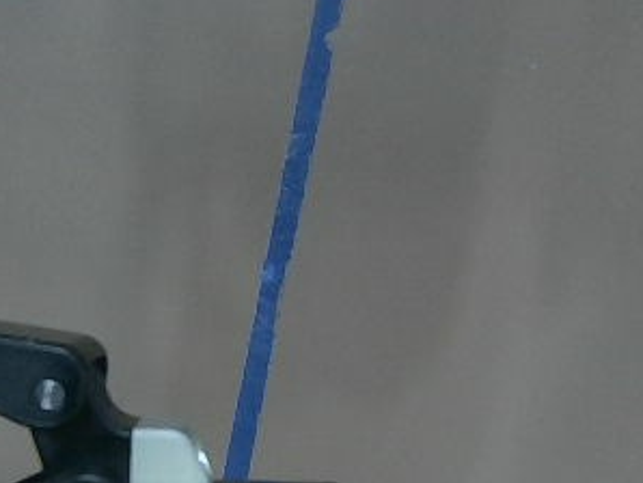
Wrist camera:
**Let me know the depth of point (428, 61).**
32.3 centimetres

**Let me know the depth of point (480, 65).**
31.6 centimetres

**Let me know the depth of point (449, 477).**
32.4 centimetres

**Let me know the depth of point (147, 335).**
37.2 centimetres

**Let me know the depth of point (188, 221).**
36.2 centimetres

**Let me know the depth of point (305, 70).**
34.1 centimetres

